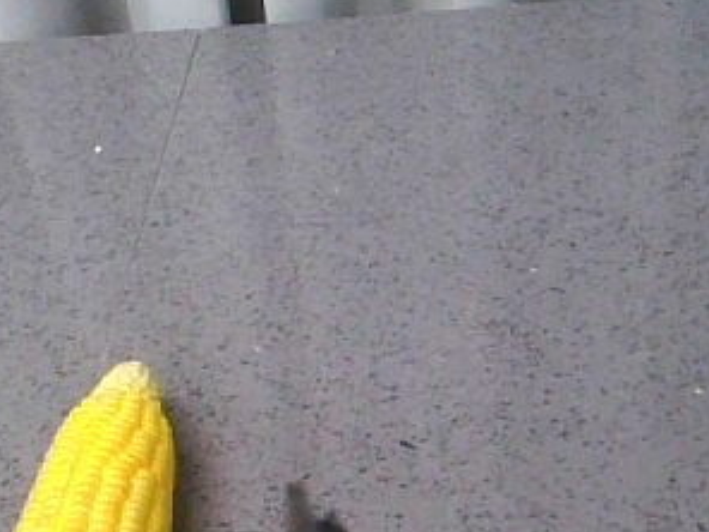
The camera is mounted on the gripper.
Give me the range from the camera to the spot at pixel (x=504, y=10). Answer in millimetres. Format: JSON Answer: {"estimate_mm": 698}
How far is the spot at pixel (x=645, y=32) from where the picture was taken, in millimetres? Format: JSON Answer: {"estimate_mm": 660}
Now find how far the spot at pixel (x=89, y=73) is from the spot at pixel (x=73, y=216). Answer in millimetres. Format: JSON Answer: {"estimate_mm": 153}
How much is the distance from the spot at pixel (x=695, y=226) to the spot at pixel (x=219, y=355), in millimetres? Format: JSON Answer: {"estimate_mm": 209}
